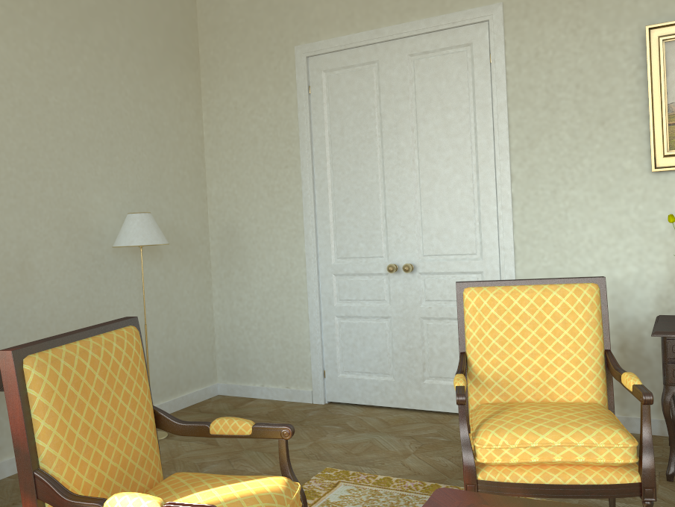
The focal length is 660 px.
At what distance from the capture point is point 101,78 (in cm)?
464

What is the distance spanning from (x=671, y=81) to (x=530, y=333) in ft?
6.65

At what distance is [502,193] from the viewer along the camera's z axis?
4484 mm

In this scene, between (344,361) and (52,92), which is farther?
(344,361)

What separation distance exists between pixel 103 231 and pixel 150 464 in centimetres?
275

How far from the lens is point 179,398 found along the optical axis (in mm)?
5253

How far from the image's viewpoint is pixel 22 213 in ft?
13.3

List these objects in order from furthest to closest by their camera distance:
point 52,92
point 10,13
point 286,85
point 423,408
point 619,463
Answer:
point 286,85, point 423,408, point 52,92, point 10,13, point 619,463

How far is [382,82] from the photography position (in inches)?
192

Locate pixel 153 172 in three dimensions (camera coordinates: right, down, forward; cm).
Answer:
(-143, -63, 509)

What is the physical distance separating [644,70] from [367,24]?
6.33 feet

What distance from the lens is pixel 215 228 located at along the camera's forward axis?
564 cm

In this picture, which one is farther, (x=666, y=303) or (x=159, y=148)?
(x=159, y=148)

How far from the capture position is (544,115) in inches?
171

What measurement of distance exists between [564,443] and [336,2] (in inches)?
146

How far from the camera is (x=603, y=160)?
165 inches

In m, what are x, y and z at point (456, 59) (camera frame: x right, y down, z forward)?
(0.83, -1.35, 4.61)

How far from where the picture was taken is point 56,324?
14.0 ft

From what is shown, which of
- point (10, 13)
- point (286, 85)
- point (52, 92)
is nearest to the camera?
point (10, 13)

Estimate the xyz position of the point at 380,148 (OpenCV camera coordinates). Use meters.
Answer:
(0.32, -0.78, 4.92)

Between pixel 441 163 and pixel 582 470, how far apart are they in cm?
263

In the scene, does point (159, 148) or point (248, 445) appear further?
point (159, 148)

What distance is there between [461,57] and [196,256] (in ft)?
8.63
